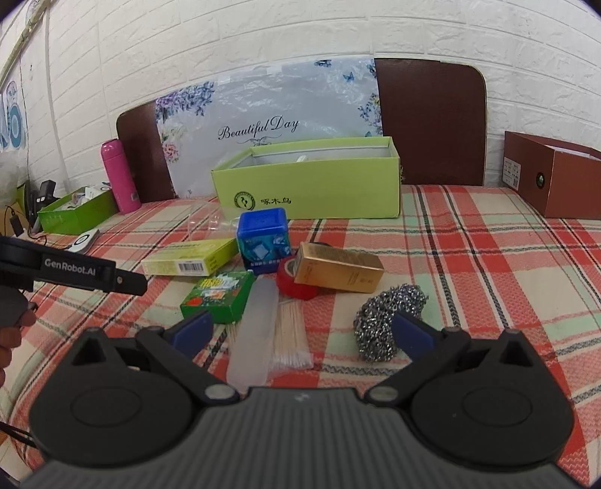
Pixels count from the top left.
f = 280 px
For my depth test, please say which of the steel scourer at pixel x=383, y=321 and the blue cube box at pixel x=265, y=240 is the farther object.
The blue cube box.
What's the length of the vector from the green packet at pixel x=220, y=295 to the spot at pixel x=283, y=13 in centimeters?
51.6 centimeters.
closer one? the light green open box at pixel x=311, y=184 / the gold box at pixel x=338, y=267
The gold box.
